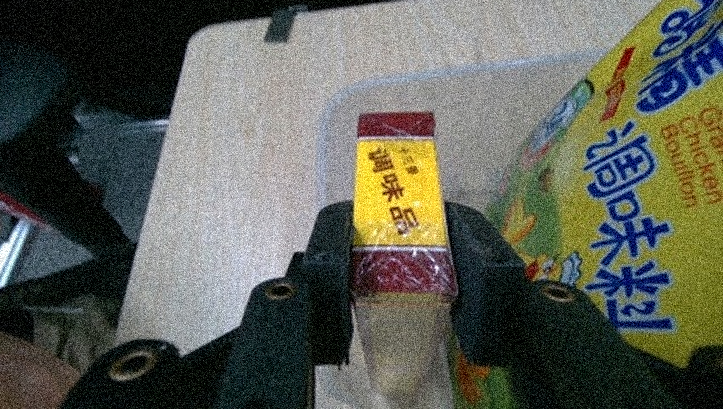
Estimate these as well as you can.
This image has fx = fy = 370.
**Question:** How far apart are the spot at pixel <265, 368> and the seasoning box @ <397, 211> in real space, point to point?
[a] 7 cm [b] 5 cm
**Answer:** b

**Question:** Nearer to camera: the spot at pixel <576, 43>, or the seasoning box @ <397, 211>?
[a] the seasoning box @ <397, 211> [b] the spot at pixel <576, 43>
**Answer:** a

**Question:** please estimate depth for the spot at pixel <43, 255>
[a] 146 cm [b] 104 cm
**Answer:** b

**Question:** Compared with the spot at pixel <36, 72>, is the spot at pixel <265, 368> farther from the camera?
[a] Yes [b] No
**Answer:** b

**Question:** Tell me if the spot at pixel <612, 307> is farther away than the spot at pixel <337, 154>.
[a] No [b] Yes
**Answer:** a

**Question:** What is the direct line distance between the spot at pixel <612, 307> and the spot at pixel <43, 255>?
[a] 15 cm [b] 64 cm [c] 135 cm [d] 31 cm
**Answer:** c

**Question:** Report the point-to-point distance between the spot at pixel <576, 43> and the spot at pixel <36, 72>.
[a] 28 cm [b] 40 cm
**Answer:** b

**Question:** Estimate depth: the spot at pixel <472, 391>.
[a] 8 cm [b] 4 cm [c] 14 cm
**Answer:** c

